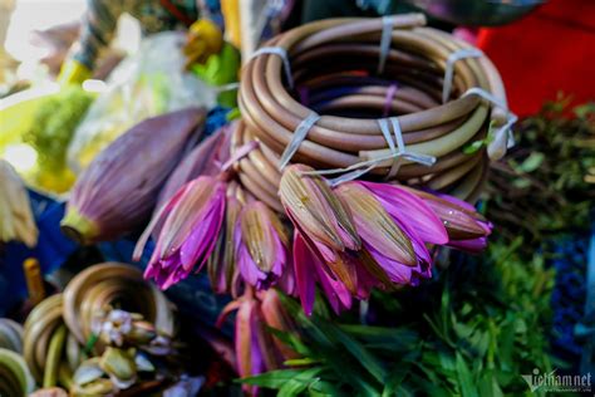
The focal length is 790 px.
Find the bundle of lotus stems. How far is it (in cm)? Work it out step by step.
Location: (369, 97)
Edge pixels: (241, 99), (505, 107)
Apparent span = sqrt((505 - 241)**2 + (107 - 99)**2) = 264 px
Real span ~ 27.1 cm
Depth = focal length * real span / apparent span = 790 * 27.1 / 264 = 81.1 cm
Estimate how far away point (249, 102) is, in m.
0.769
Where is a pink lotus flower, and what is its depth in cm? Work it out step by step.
Location: (320, 221)
Edge pixels: (290, 166), (357, 287)
Apparent span = sqrt((357 - 290)**2 + (287 - 166)**2) = 138 px
Real span ~ 11.4 cm
Depth = focal length * real span / apparent span = 790 * 11.4 / 138 = 65.3 cm
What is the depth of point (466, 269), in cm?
89.4
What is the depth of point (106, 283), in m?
0.915
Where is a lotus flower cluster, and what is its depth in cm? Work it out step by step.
Location: (320, 240)
Edge pixels: (139, 240), (488, 233)
Apparent span = sqrt((488 - 139)**2 + (240 - 233)**2) = 349 px
Real span ~ 30.6 cm
Depth = focal length * real span / apparent span = 790 * 30.6 / 349 = 69.3 cm
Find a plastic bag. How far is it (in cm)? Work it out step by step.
Location: (139, 96)
Edge pixels: (68, 153), (185, 58)
Apparent span = sqrt((185 - 68)**2 + (153 - 58)**2) = 151 px
Real span ~ 21.6 cm
Depth = focal length * real span / apparent span = 790 * 21.6 / 151 = 113.0 cm
